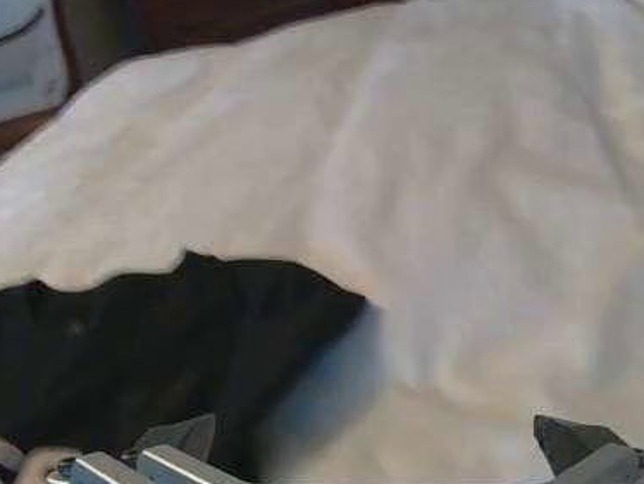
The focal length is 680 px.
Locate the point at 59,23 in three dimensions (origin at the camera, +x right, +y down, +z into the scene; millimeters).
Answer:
(-1078, -898, 2845)

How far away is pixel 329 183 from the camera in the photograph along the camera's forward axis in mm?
650

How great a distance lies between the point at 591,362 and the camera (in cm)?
35.1

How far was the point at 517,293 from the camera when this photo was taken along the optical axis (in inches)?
17.12

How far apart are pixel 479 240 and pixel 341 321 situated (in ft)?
0.415

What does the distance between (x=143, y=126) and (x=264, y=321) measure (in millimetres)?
670

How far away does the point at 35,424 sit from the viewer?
0.439 meters

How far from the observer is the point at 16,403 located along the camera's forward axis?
477mm

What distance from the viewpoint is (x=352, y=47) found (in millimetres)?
1121

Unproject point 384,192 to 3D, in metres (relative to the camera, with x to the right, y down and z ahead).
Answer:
(0.056, -0.044, 0.599)

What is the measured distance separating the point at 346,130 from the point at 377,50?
34.1 cm

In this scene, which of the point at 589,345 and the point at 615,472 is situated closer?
the point at 615,472

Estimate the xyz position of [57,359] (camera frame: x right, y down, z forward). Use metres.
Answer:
(-0.200, 0.089, 0.513)

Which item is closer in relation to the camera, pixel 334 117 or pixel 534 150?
pixel 534 150

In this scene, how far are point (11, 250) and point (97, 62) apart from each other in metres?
2.553

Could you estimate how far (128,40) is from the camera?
3.294 m

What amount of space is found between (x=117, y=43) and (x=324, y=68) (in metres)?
2.459

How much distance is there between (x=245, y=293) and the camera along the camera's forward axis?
51.5cm

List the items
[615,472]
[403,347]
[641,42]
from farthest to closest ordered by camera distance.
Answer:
[641,42] → [403,347] → [615,472]

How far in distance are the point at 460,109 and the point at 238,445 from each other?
460mm

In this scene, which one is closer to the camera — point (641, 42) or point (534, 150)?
point (534, 150)

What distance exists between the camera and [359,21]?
4.281 feet

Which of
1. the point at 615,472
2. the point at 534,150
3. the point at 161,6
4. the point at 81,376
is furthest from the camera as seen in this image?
the point at 161,6
